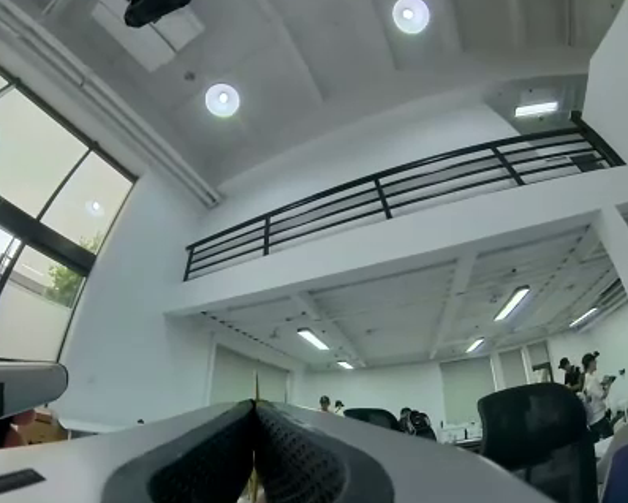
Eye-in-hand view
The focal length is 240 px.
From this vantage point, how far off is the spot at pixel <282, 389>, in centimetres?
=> approx. 537.3cm
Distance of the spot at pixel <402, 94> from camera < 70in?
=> no
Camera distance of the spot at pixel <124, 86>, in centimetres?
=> approx. 287.9cm
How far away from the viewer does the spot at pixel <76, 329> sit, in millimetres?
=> approx. 1660mm
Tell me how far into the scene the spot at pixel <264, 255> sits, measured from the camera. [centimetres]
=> approx. 292.1cm
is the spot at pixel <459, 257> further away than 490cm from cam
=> no
